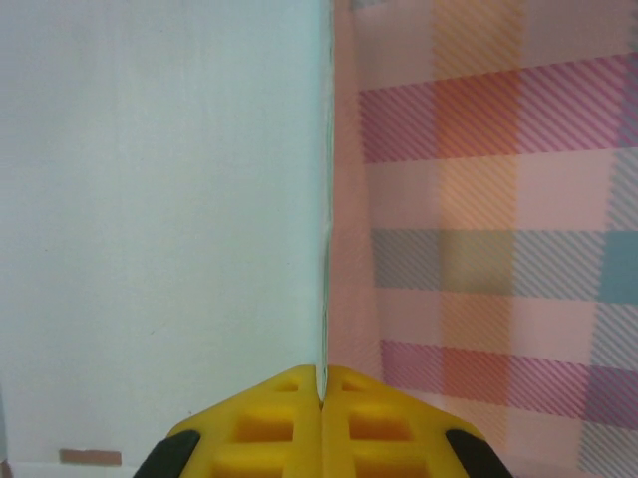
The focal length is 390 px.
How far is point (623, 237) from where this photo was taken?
1.355 feet

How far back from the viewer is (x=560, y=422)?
518mm

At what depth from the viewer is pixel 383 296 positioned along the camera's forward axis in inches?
21.78

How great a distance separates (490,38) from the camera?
1.298 ft

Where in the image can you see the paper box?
[159,219]

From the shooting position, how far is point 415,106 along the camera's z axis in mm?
447

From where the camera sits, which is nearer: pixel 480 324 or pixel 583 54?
pixel 583 54

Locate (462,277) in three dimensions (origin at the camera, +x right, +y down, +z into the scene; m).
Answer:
(0.188, 0.047, 0.499)

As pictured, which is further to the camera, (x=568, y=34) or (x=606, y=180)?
(x=606, y=180)

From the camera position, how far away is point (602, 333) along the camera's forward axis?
0.456 metres

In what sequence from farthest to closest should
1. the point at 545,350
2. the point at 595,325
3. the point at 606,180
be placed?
the point at 545,350, the point at 595,325, the point at 606,180

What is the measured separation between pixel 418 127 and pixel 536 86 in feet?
0.407

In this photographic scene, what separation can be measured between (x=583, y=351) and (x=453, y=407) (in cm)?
19.7

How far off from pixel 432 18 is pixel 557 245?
11.25 inches

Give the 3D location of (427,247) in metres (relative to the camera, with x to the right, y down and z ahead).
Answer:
(0.145, 0.009, 0.503)

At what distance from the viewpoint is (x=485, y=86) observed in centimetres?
41.2

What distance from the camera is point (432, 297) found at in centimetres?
52.4

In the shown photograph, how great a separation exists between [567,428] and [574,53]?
18.24 inches
